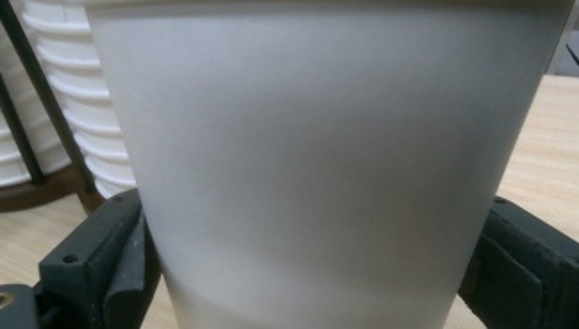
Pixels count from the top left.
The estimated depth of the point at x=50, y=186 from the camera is 8.7 inches.
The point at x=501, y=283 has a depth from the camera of 3.1 inches.
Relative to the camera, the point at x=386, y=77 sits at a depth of 1.6 inches.
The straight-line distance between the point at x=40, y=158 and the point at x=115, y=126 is 3.2 inches.
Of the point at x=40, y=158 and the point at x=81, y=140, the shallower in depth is the point at x=81, y=140.
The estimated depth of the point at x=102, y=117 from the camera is 6.6 inches.
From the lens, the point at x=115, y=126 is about 6.6 inches away.
